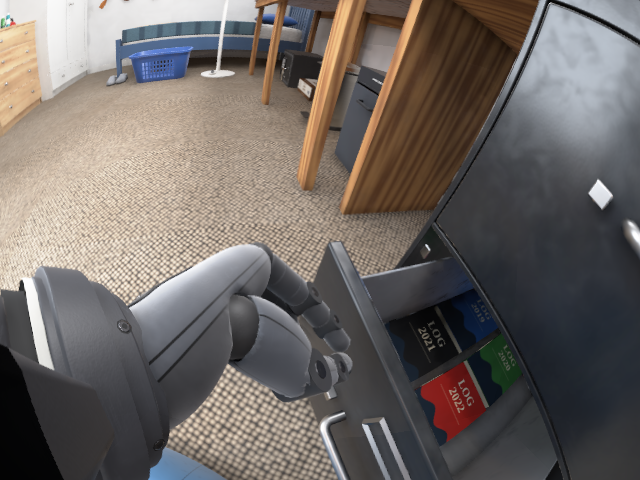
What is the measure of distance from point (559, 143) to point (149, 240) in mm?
819

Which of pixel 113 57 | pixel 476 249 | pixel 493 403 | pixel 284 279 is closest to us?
pixel 284 279

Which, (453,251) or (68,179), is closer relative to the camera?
(453,251)

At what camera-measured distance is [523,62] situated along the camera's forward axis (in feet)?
0.474

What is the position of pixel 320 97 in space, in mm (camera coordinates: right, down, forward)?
(1, -416, 656)

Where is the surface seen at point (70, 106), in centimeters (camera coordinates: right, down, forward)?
(-202.3, -108.3, 110.6)

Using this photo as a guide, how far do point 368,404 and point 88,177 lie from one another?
1147 millimetres

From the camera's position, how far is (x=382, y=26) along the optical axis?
111.0 centimetres

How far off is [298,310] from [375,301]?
264 millimetres

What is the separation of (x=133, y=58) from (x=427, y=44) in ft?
7.351

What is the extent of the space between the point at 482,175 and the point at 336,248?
178mm

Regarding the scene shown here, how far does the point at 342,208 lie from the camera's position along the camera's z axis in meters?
0.830

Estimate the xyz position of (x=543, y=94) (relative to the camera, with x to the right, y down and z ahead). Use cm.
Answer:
(20.4, -13.3, 13.7)

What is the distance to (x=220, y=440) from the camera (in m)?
0.336

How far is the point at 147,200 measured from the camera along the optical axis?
0.678 metres

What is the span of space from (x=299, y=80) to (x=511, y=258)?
204.5 centimetres

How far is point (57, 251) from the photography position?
45.9 cm

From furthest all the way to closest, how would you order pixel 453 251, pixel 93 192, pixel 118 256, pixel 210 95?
pixel 210 95 > pixel 93 192 > pixel 118 256 > pixel 453 251

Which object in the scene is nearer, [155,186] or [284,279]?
[284,279]

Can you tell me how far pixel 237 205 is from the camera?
0.753 meters

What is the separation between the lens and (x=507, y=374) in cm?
46.3

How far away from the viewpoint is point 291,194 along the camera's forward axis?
0.847 meters

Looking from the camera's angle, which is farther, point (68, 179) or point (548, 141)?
point (68, 179)
